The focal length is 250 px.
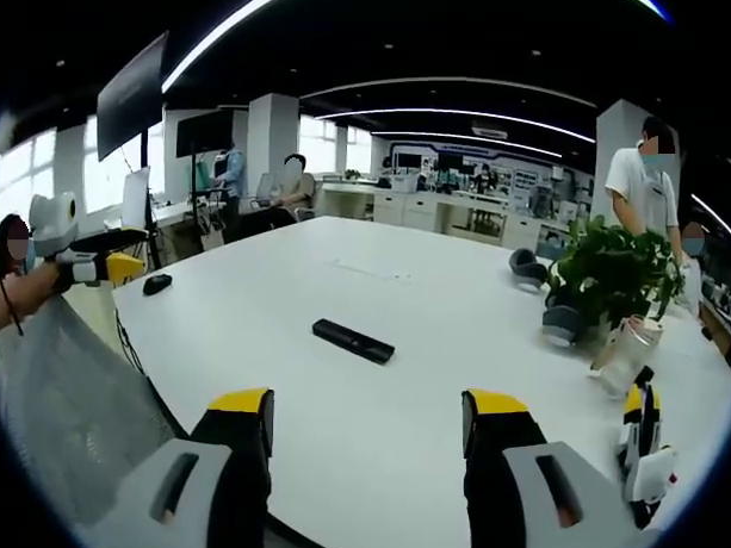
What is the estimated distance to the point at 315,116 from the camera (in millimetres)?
4708

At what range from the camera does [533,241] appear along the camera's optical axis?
7.239ft

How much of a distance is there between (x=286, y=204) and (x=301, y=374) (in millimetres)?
2377

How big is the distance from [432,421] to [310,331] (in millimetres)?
261

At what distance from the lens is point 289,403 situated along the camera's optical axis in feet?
0.947

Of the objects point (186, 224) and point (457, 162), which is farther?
point (457, 162)

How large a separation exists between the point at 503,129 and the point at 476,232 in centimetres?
280.7

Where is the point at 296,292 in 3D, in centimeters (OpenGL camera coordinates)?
(-16.3, -4.3, -57.4)

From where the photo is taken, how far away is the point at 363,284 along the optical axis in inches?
24.72

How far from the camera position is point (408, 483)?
7.54 inches

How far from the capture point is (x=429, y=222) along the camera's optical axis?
2.736 meters

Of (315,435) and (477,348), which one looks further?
(477,348)

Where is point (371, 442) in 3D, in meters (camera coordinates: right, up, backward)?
(0.006, -0.195, -0.243)

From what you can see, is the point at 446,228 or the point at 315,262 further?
the point at 446,228

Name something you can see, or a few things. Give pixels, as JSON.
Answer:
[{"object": "potted green plant", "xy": [609, 279]}, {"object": "clear jar", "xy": [621, 350]}]

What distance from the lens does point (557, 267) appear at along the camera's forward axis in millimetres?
497

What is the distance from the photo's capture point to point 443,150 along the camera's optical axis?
16.616 feet

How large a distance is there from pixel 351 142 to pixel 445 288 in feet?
18.756
